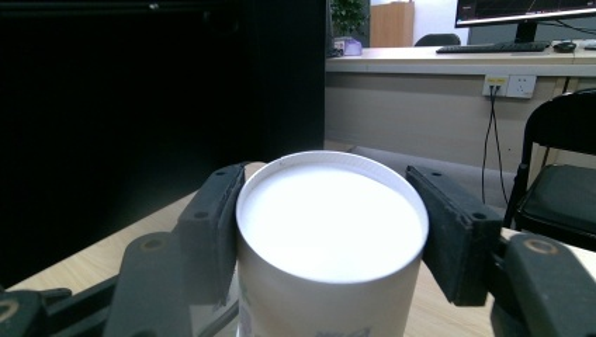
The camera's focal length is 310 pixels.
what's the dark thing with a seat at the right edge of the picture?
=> a black chair
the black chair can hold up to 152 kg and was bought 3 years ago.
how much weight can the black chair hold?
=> the black chair can hold up to 152 kg.
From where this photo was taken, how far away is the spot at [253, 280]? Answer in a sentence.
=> The estimated depth of the spot at [253, 280] from the camera is 77 mm.
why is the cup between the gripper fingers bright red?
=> it isn't red, the cup is white.
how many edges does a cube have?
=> 12 edges
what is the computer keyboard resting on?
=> the desk in the background
